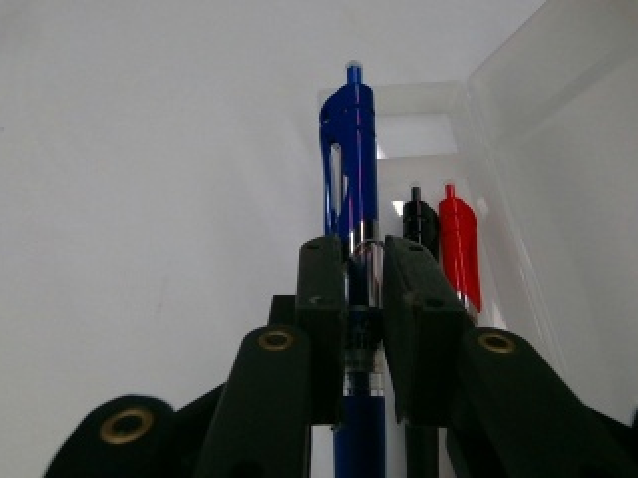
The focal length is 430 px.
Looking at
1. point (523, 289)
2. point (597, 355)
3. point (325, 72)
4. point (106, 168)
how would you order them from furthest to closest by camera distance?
point (325, 72) > point (106, 168) > point (523, 289) > point (597, 355)

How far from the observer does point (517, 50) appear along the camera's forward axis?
182 millimetres

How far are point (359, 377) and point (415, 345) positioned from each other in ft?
0.081

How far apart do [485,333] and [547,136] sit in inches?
4.98

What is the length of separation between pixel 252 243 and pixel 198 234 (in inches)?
0.99

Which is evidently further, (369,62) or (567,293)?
(369,62)

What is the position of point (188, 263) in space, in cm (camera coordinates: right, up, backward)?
(-5.7, -1.1, -18.9)

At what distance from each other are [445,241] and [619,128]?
2.91 inches

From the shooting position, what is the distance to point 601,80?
0.149 meters

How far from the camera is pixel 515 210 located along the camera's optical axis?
0.190 metres

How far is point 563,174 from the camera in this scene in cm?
16.8

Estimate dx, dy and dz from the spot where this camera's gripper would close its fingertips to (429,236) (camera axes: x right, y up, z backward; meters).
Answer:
(0.040, 0.008, -0.076)

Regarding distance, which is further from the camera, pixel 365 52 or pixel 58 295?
pixel 365 52

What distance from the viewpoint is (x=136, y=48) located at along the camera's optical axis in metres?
0.240

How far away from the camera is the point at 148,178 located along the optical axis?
206 mm

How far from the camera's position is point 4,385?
167mm

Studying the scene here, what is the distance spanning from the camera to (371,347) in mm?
94

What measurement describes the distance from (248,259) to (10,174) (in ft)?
0.407

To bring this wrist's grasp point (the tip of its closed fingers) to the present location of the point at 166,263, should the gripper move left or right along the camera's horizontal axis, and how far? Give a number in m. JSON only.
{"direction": "left", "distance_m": 0.075}

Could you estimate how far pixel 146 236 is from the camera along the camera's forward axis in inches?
7.64

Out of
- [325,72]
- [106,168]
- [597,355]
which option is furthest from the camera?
[325,72]

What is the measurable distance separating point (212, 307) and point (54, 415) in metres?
0.070

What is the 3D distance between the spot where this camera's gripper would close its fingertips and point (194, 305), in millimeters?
95

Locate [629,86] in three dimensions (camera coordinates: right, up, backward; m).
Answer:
(0.103, 0.051, -0.144)

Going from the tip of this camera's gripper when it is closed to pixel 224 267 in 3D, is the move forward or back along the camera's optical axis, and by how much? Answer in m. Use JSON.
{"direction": "forward", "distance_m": 0.077}

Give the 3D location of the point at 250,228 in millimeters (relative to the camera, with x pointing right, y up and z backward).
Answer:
(-31, 5, -197)

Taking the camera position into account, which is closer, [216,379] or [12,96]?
[216,379]
